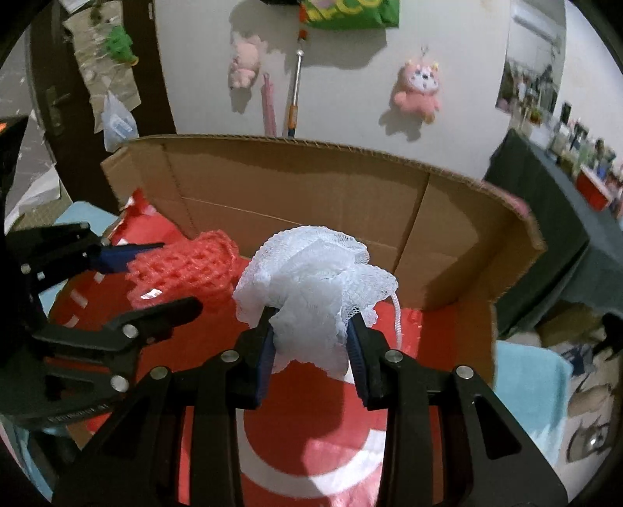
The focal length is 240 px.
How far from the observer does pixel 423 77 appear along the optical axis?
0.621 meters

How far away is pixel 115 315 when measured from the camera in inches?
7.27

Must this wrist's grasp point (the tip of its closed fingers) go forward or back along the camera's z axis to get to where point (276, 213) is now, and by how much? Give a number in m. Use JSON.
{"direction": "forward", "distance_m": 0.057}

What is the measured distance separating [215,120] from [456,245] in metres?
1.415

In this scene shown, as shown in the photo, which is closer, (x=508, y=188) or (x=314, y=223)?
(x=314, y=223)

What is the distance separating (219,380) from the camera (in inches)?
2.50

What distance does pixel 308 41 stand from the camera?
717 mm

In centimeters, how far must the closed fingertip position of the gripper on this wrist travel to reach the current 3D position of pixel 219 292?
5.7

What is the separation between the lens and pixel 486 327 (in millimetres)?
122

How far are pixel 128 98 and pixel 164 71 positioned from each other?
317 millimetres

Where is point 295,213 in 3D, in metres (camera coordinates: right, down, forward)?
(-0.010, -0.026, 0.179)

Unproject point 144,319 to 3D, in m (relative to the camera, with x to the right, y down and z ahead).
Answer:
(-0.080, 0.034, 0.093)

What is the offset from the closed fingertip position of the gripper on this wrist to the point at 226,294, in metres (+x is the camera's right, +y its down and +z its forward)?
(-0.053, -0.008, 0.012)

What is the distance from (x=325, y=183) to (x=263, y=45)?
108.3 centimetres

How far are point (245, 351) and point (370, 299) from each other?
58 mm

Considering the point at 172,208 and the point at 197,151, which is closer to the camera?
the point at 197,151

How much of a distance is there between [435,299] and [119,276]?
32.0cm

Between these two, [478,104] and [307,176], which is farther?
[478,104]

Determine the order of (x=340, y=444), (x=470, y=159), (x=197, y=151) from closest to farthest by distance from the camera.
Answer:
(x=340, y=444)
(x=197, y=151)
(x=470, y=159)

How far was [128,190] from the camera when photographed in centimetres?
20.9

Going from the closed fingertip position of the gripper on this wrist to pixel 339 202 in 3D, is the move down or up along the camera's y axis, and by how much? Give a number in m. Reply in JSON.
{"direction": "up", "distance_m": 0.067}

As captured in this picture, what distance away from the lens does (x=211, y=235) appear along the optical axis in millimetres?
148

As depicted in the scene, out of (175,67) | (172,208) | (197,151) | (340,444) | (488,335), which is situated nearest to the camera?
(488,335)

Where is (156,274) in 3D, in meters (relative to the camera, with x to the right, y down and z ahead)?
(-0.088, 0.015, 0.119)

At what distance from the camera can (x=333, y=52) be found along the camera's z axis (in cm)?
72.9

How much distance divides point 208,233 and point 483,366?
197mm

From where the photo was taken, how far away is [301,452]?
13.1cm
